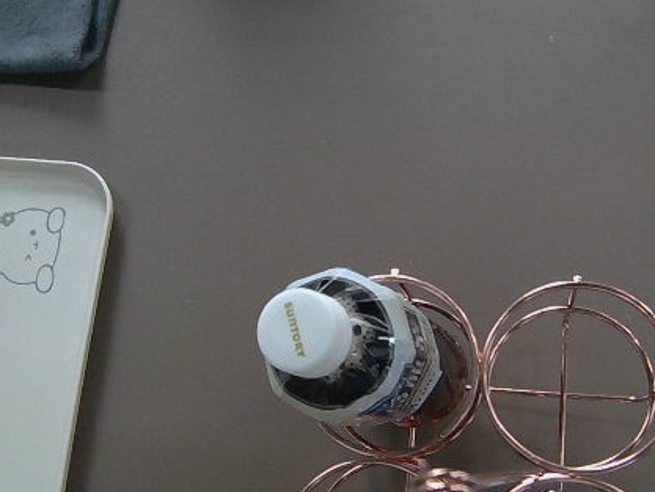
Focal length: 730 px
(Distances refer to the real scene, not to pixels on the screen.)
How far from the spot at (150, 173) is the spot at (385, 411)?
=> Straight line: 280 mm.
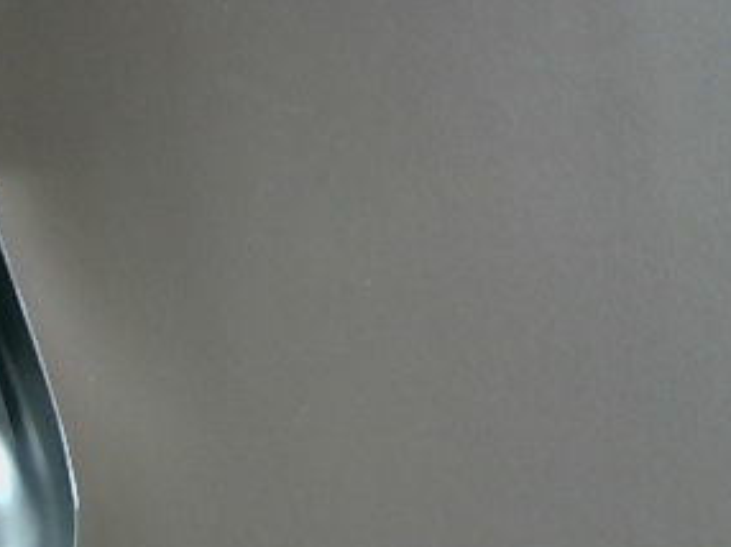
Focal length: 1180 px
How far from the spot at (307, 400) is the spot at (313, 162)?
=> Straight line: 67 mm.
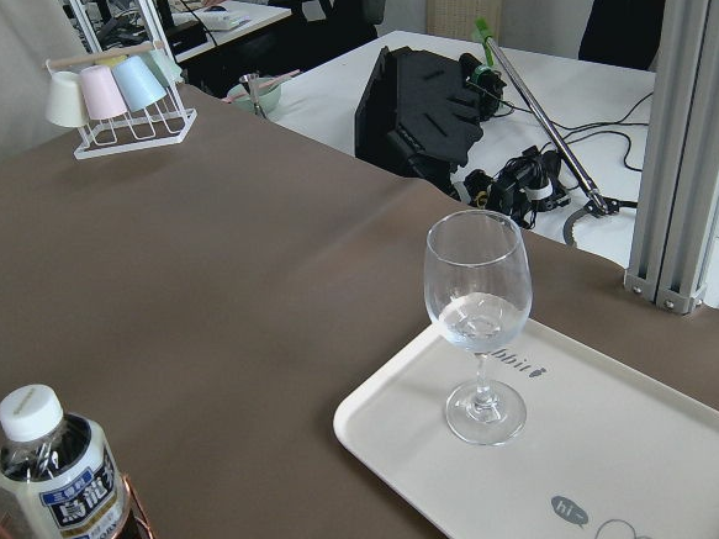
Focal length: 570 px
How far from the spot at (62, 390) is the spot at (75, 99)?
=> Straight line: 636 mm.
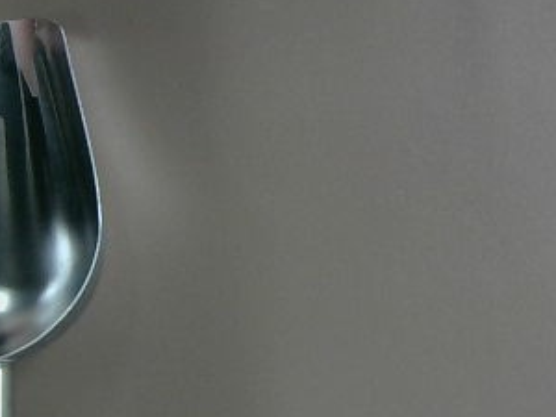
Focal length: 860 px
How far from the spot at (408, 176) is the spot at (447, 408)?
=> Straight line: 101 mm.
